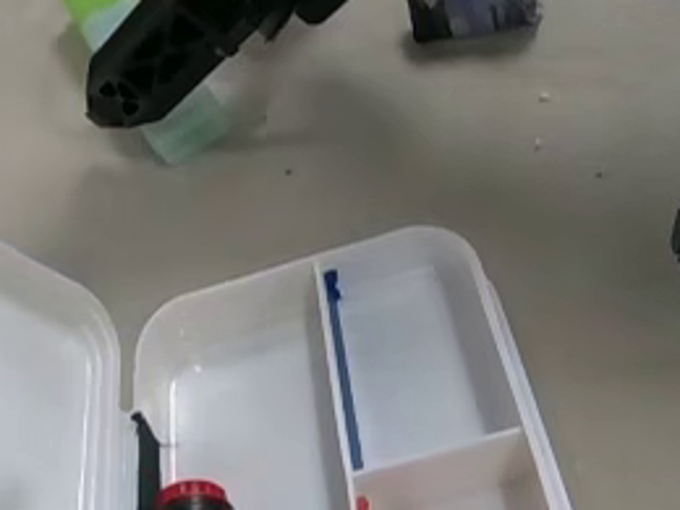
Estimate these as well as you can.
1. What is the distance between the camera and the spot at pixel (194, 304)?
26.5 centimetres
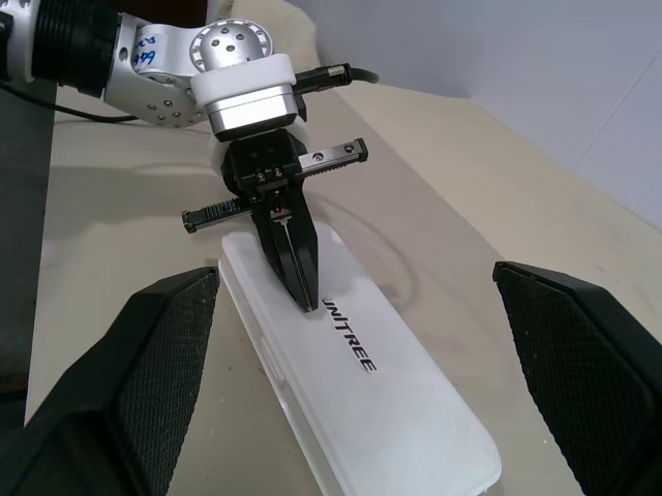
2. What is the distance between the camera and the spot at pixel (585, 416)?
6.7 centimetres
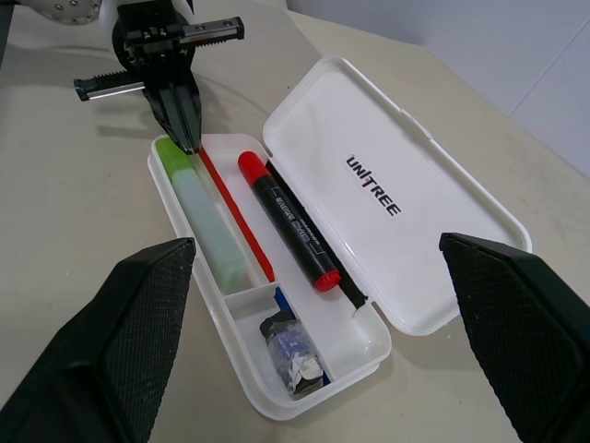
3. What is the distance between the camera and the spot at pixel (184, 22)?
25.3 centimetres
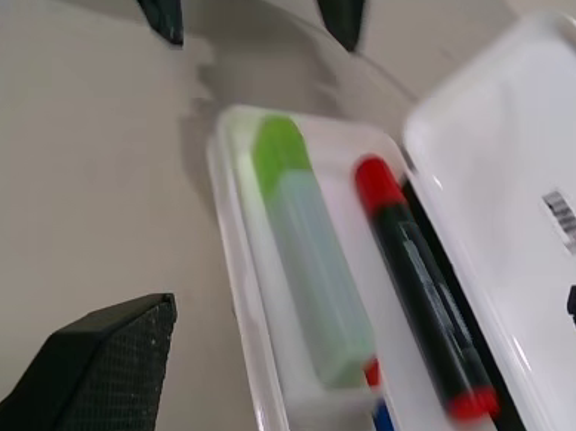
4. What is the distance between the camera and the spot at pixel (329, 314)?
19.0 centimetres
